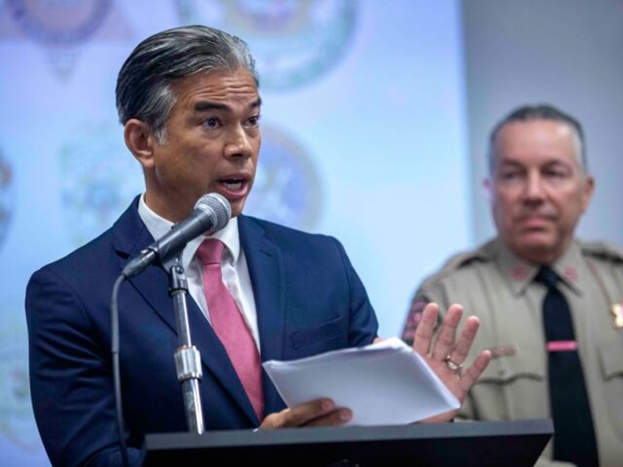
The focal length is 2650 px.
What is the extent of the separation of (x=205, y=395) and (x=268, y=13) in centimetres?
368

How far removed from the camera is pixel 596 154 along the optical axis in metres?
9.73

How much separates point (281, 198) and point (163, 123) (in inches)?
123

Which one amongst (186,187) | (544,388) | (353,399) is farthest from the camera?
(544,388)

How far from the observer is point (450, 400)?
4469 mm

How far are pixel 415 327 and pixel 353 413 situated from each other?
3.16 metres

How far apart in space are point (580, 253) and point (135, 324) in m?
3.41

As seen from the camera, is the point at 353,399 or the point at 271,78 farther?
the point at 271,78

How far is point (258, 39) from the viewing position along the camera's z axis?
855 centimetres

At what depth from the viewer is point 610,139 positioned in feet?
32.0

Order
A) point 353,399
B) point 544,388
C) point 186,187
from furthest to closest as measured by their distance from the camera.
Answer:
point 544,388 > point 186,187 > point 353,399

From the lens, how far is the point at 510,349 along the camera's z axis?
25.4 ft

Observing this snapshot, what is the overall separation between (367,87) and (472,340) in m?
3.73

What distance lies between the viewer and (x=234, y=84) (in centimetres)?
533

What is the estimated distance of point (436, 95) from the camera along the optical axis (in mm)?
8805

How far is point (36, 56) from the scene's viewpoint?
320 inches

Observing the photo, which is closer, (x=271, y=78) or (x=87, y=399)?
(x=87, y=399)

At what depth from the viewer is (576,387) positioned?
7.62 m

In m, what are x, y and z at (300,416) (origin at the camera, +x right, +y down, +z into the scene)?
(-0.02, 0.30, 4.34)

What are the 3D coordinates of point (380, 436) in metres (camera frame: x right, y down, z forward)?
(0.11, 0.31, 4.10)

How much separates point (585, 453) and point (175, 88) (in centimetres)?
259

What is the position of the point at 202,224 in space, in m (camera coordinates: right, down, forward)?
(-0.18, -0.02, 4.48)
